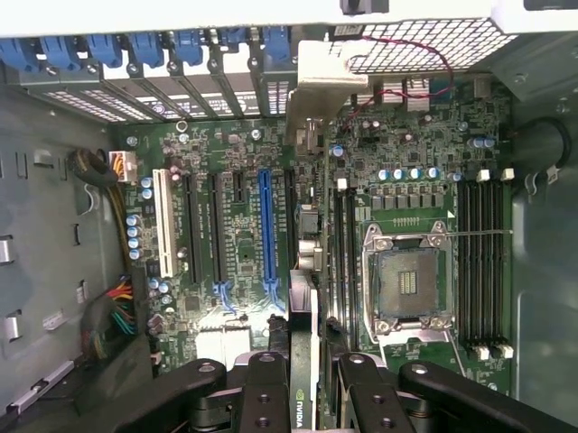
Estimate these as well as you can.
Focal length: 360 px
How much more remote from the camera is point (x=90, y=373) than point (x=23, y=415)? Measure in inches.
Around 1.6 in.
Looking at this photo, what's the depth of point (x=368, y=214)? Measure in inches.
Around 11.6 in.
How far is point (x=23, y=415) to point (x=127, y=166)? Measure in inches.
Around 6.6 in.
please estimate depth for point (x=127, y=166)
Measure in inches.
Around 10.5 in.
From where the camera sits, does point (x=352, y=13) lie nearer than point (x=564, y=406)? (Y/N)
Y.
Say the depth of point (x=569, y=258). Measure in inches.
Around 9.5 in.
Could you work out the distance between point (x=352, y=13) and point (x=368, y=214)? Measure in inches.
Around 7.0 in.
